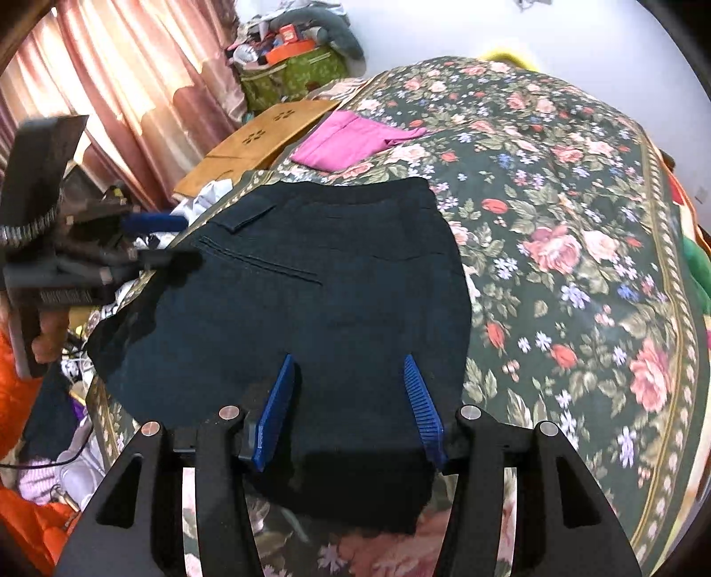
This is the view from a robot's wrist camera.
**Question:** How far does point 409,479 lie from the point of view of this shot?
**Answer:** 9.1 centimetres

**Question:** Length of the straight line joining point 344,238 and point 388,497?
**Answer:** 15.1 centimetres

**Question:** How much distance separates the camera from point 205,320?
**Answer:** 15.1 centimetres

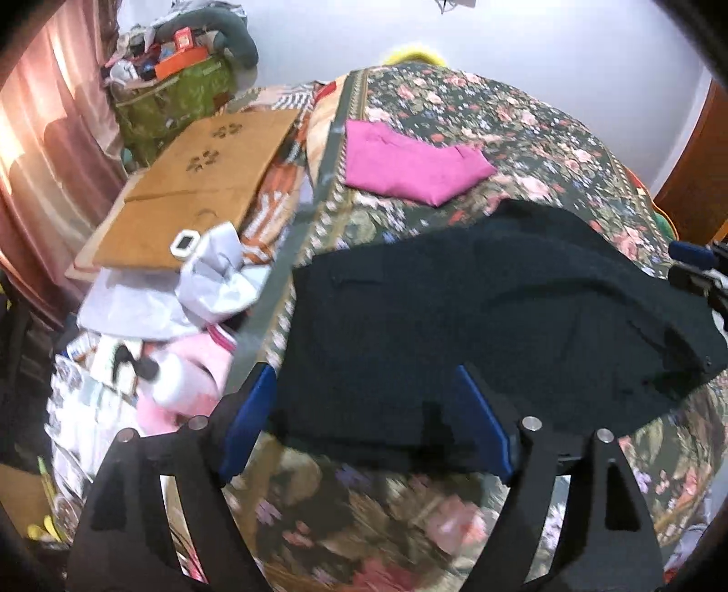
**Question:** How far does point 348,149 lie from the point of view of this shot?
**Answer:** 40.7 centimetres

**Question:** Length of the straight line joining point 594,273 and point 482,385?
**Answer:** 18.2 centimetres

**Question:** How much distance separates the camera from point 482,385?
**Answer:** 9.4 centimetres

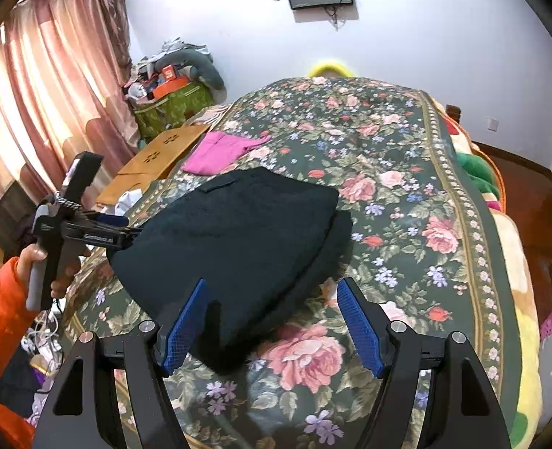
**Question:** How far does point 166,347 lie from the point of view of this shot?
**Answer:** 6.2 centimetres

**Question:** Length of the straight line joining point 144,153 and point 414,277?
**Answer:** 104.1 centimetres

**Question:** How much distance separates the camera from point 141,332?
**Answer:** 6.5 centimetres

